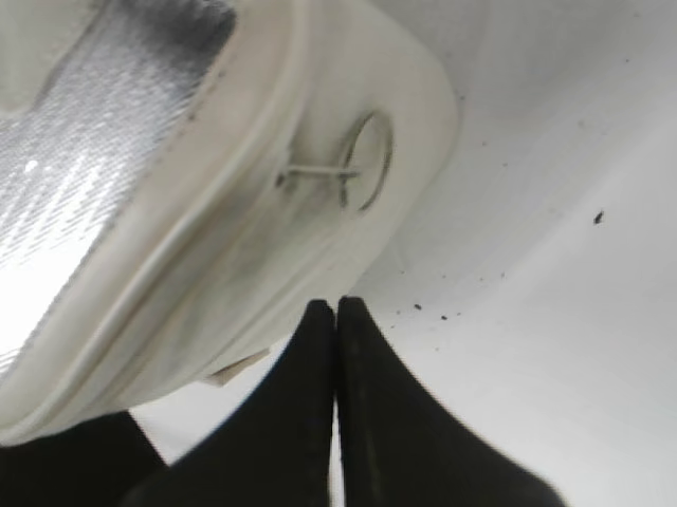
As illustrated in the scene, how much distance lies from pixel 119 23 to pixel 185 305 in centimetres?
5.9

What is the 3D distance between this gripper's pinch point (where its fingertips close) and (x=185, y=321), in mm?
35

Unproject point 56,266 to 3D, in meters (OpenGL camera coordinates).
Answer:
(-0.059, -0.007, -0.109)

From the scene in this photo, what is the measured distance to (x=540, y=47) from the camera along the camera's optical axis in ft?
0.600

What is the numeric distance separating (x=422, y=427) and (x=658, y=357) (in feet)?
0.471

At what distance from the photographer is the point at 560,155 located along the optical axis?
0.183m

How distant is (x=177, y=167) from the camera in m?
0.095

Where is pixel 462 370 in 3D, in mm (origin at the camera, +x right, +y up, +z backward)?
(48, -54, -205)

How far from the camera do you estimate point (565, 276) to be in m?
0.186

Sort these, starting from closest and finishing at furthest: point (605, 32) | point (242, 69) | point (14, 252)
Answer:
1. point (242, 69)
2. point (14, 252)
3. point (605, 32)

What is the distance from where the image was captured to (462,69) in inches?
7.65

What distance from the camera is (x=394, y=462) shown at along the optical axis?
6.2 cm

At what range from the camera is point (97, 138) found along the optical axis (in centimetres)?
10.4

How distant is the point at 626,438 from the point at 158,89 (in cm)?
18.7

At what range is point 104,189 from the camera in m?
0.103

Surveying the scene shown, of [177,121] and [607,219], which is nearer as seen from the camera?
[177,121]

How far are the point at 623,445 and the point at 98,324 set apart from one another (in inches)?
6.94

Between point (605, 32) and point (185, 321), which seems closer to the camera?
point (185, 321)

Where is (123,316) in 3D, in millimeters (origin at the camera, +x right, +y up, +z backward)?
(-44, -16, -105)

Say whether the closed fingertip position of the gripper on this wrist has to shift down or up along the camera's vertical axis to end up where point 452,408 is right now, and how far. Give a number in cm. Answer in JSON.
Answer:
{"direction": "down", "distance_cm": 4.4}

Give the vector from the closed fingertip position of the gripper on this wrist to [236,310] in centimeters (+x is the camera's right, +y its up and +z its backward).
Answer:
(-2.6, 0.6, -1.5)

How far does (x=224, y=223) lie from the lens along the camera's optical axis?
0.103 metres

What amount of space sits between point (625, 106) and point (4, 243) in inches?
7.25

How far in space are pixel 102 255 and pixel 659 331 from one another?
173 mm

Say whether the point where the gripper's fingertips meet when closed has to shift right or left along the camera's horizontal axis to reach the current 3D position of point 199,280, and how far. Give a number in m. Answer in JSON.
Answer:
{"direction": "left", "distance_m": 0.029}

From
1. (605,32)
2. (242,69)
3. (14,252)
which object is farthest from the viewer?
(605,32)

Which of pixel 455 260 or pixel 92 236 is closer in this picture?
pixel 92 236
